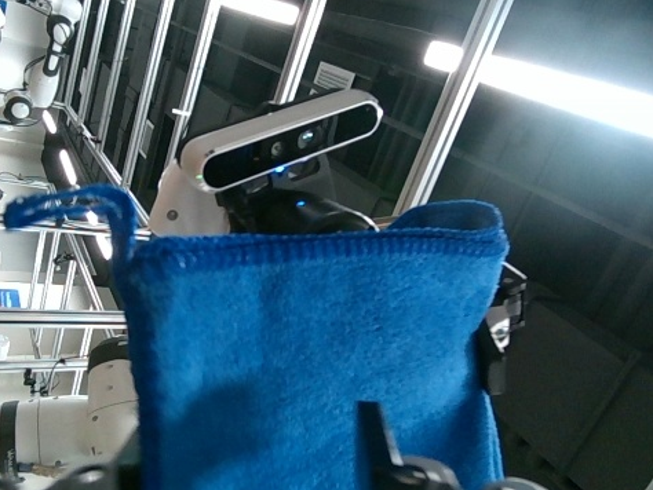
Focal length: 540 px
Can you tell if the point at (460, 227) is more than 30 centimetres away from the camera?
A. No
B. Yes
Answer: A.
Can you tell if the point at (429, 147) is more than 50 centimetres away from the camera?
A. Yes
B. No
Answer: A.
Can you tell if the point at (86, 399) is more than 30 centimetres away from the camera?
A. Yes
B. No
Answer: A.
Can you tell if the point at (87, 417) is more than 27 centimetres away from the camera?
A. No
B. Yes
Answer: B.
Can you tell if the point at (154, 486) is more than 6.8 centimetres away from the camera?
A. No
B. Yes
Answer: B.
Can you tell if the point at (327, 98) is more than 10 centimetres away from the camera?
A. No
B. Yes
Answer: B.
